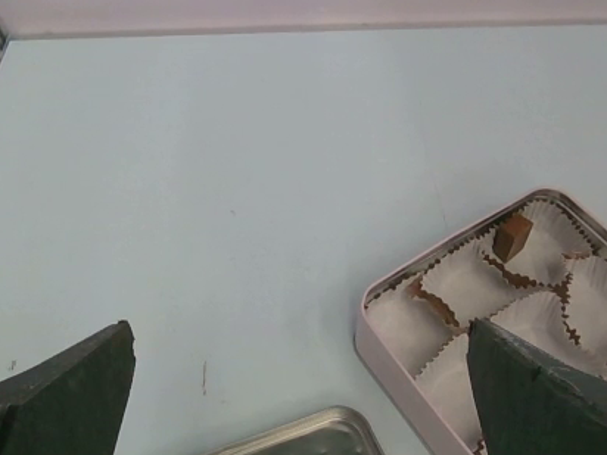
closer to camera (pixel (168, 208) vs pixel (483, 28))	Pixel (168, 208).
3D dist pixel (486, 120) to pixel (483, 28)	142 mm.
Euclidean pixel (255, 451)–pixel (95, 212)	243 mm.
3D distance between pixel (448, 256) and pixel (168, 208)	229 mm.
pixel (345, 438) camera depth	359 mm.
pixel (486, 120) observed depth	535 mm.
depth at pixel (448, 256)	407 mm.
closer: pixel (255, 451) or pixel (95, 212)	Pixel (255, 451).
